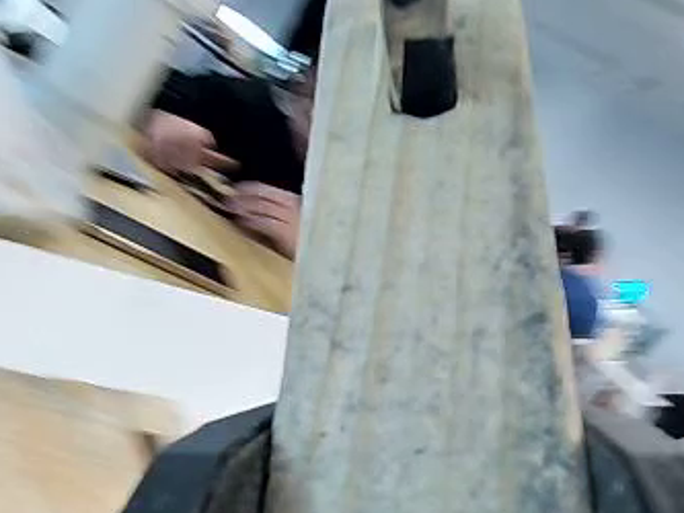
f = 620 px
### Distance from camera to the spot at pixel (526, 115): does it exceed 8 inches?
No.

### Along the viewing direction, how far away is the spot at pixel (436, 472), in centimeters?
Roughly 7.3 centimeters from the viewpoint.

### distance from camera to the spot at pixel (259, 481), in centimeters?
I'd say 7.6 centimeters.

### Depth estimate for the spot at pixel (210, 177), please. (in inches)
Approximately 36.1 inches.

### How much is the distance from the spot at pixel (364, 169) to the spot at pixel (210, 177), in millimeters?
The distance is about 836 millimeters.

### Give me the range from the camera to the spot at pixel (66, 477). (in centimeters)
23.6 centimeters.

